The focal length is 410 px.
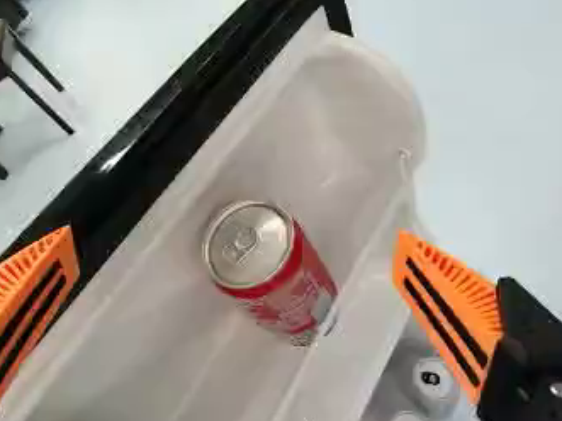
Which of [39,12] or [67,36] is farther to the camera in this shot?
[39,12]

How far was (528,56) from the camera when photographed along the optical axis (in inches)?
46.37

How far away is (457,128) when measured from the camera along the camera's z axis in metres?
1.126

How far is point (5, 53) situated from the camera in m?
1.440

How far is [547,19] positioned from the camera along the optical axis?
1.230 metres

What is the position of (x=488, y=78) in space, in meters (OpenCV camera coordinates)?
(0.590, -0.380, 1.182)

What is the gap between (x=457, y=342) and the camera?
0.147 meters

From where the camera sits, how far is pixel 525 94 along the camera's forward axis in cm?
111.9

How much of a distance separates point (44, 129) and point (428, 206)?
1.692m

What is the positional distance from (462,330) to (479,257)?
876 millimetres

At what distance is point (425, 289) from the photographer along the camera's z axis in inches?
6.58

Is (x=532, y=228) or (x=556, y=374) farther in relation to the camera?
(x=532, y=228)

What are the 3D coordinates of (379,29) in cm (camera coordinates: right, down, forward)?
(35.7, -65.7, 143.4)

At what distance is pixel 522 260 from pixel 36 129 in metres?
1.954

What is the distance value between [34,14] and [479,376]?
355.5cm

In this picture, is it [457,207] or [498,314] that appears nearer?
[498,314]

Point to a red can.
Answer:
(274, 272)

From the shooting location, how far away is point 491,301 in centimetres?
14.4
